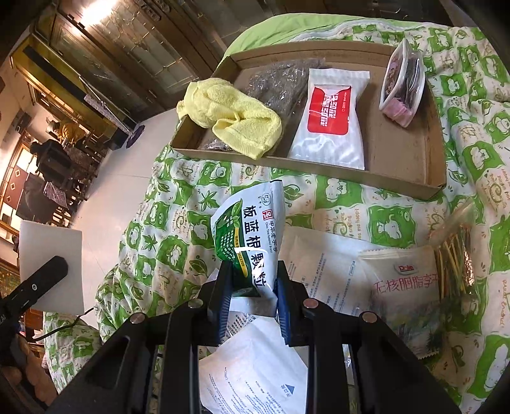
In a nearest-first ordering of the red-and-white pouch and the Dole snack packet near column 405, row 280 by distance from the camera, would placing the Dole snack packet near column 405, row 280 first be wrong or correct?
correct
For which would a laser rangefinder at the camera measure a shorter light flight time: the Dole snack packet near column 405, row 280 or the red-and-white pouch?
the Dole snack packet
With a barrier placed midway between the red-and-white pouch and the green-and-white medicine sachet near column 252, row 232, which side of it in the image, right or left, would the arm reach to grab the red-and-white pouch?
right
A person stands across from the camera looking straight at it. To that person, is the green-and-white medicine sachet near column 252, row 232 on the right or left side of the red-and-white pouch?
right
Which way should the shallow cardboard tray near column 402, row 159 slide to get farther from the centre of the photo, left or right?
right
A vertical line starts at the photo's centre and slides sideways. To reach a side edge without ever crossing the shallow cardboard tray near column 402, row 159, which way should it slide, right or left?
left
